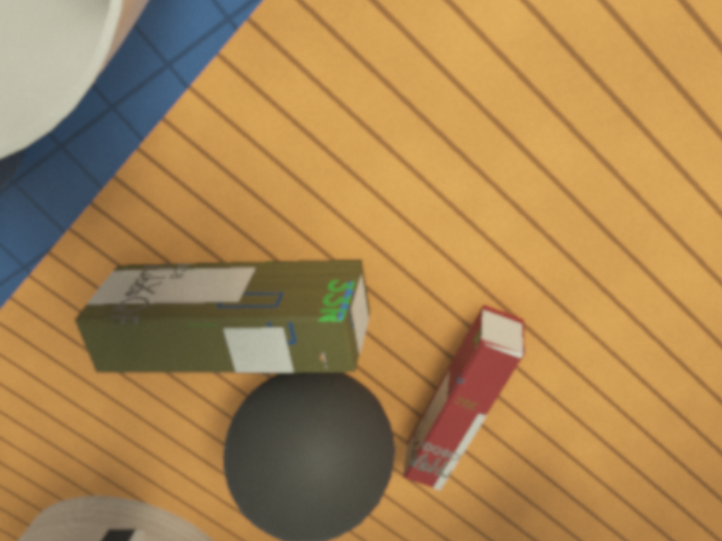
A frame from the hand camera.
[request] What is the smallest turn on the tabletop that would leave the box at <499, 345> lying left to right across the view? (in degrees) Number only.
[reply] 71
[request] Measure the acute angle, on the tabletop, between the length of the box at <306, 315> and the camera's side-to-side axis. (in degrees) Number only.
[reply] 8
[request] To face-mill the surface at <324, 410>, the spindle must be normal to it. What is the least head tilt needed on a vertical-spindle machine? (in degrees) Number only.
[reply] 77
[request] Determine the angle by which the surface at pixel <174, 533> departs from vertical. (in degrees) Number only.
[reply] 5
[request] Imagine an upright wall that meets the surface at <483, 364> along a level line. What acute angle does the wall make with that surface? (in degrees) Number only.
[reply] 89
